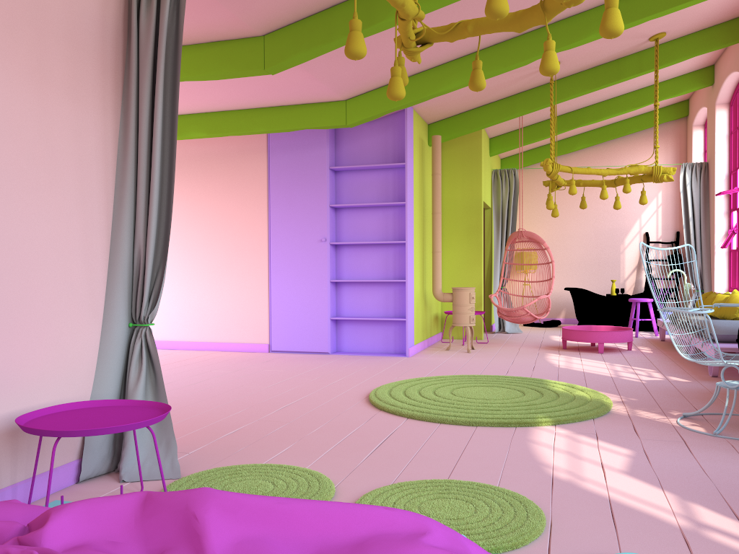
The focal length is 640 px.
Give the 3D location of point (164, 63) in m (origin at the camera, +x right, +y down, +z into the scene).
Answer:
(-1.12, -1.21, 3.49)

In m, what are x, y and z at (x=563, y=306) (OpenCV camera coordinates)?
(3.78, 0.42, 12.42)

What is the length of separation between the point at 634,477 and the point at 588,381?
9.46ft

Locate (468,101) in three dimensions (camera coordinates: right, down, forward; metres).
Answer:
(1.28, -2.37, 8.28)

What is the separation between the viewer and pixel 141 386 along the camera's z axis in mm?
3361

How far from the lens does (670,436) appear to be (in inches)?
156

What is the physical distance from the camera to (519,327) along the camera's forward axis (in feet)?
38.8

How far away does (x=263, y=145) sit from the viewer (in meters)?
8.24

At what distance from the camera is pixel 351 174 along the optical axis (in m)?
8.14

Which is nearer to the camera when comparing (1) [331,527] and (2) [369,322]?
(1) [331,527]

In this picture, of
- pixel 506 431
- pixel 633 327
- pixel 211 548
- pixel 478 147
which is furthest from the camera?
pixel 633 327

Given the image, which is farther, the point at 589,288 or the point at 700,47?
the point at 589,288

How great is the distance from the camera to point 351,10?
4900 mm

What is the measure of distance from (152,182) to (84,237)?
0.45 meters

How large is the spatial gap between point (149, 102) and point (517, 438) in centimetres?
289

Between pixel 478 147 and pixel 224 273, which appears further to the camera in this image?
pixel 478 147

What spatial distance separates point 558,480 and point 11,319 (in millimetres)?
2650

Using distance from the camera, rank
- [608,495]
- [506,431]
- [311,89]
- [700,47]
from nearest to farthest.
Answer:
1. [608,495]
2. [506,431]
3. [311,89]
4. [700,47]

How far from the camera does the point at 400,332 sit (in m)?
8.00

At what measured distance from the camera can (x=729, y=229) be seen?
31.4 ft

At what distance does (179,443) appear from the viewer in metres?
3.89

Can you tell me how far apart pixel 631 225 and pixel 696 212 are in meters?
2.10

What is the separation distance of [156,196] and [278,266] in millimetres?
4781
